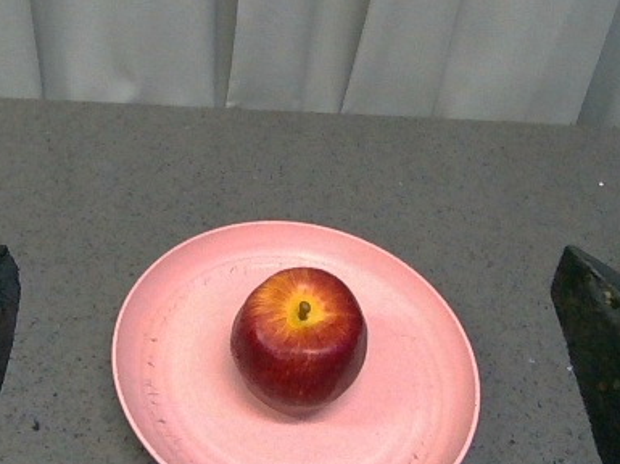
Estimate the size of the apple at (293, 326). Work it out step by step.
Physical size ≈ 7.6 cm
Opposite edges: (269, 278), (331, 402)
Size in pixels = √((331 − 269)² + (402 − 278)²) = 139 px
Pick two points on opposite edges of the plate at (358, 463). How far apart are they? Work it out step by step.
Physical size ≈ 22.3 cm
Opposite edges: (113, 373), (477, 373)
Size in pixels = 477 − 113 = 364 px
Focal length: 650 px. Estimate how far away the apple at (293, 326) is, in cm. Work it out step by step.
Depth = focal length × physical size / size in pixels = 650 × 7.6 / 139 = 35.5 cm
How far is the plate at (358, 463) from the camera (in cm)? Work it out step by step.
Depth = focal length × physical size / size in pixels = 650 × 22.3 / 364 = 39.8 cm
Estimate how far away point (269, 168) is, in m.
0.614
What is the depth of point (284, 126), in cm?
67.9
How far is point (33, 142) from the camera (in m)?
0.628
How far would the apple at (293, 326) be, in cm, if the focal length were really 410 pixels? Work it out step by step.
Depth = focal length × physical size / size in pixels = 410 × 7.6 / 139 = 22.4 cm
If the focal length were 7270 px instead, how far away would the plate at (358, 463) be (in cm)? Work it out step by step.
Depth = focal length × physical size / size in pixels = 7270 × 22.3 / 364 = 445.4 cm
